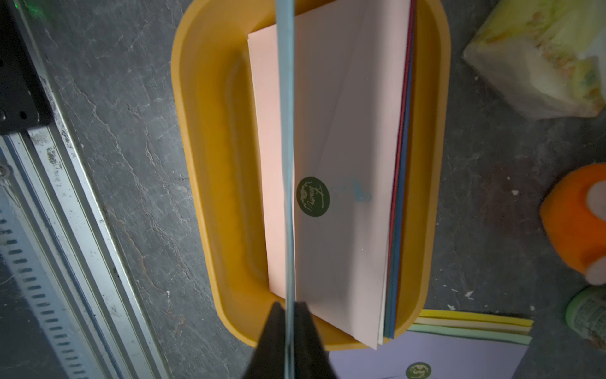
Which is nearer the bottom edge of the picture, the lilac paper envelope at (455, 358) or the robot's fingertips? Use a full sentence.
The lilac paper envelope at (455, 358) is closer to the bottom edge than the robot's fingertips.
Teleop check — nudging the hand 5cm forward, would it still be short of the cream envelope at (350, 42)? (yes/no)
yes
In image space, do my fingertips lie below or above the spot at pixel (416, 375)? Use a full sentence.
In the frame, the fingertips are above the spot at pixel (416, 375).
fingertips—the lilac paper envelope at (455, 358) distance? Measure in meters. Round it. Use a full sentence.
The lilac paper envelope at (455, 358) sits 0.29m from the gripper's fingertips.
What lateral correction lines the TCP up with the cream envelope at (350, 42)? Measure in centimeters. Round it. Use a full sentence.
The left/right gap between the gripper fingers and the cream envelope at (350, 42) measures 3cm to the right.
